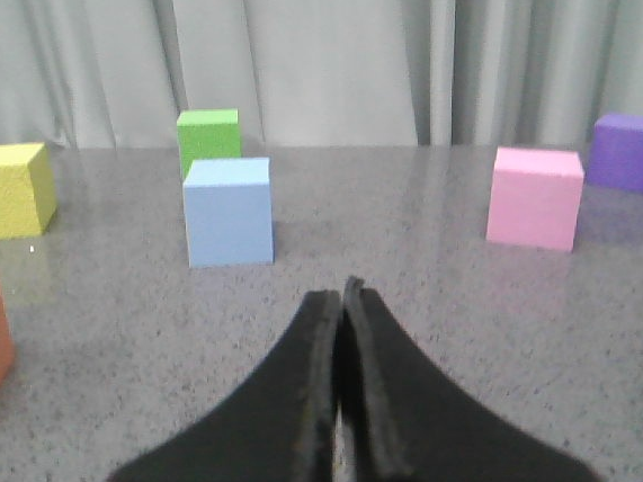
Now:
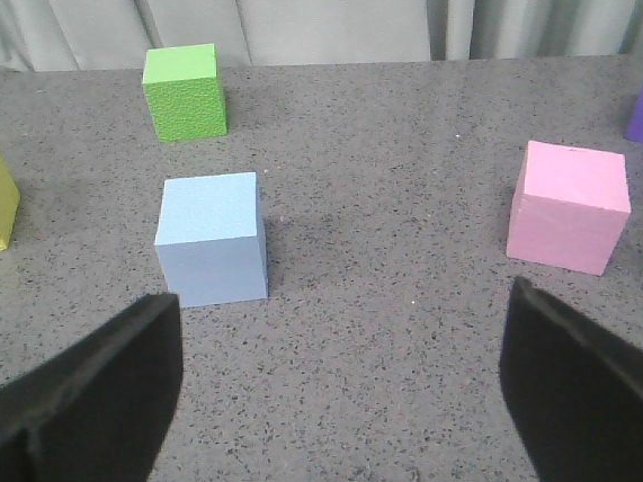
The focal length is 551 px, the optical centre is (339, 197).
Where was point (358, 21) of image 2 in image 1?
[356, 110]
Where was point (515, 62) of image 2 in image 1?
[490, 147]
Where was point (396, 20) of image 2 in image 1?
[388, 109]
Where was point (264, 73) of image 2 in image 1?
[275, 149]
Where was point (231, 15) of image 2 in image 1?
[251, 100]
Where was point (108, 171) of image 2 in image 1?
[136, 196]
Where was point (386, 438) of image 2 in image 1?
hidden
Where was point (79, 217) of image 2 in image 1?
[107, 220]
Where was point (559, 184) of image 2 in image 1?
[523, 166]
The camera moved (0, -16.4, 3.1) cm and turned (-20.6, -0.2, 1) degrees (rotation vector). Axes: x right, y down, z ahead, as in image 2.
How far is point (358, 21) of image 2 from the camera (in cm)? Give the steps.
In image 1: (356, 110)
Lens distortion: small
Corrected for the turn = (356, 110) rotated by (20.6, 0.2, -1) degrees = (357, -116)
Parallax in y = -116 - 21 = -137 px
Pixels from centre = -116 - 197 = -313 px
Depth = (focal length × move down - pixels from centre × move ahead) / parallax = (551 × (-16.4) - (-313) × 3.1) / (-137) = (-9036.4 - (-970.3)) / (-137) = -8066.1 / (-137) = 58.9 cm
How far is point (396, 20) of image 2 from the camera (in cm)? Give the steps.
In image 1: (388, 109)
Lens distortion: small
Corrected for the turn = (388, 109) rotated by (20.6, 0.2, -1) degrees = (393, -118)
Parallax in y = -118 - 20 = -138 px
Pixels from centre = -118 - 197 = -315 px
Depth = (focal length × move down - pixels from centre × move ahead) / parallax = (551 × (-16.4) - (-315) × 3.1) / (-138) = (-9036.4 - (-976.5)) / (-138) = -8059.9 / (-138) = 58.4 cm
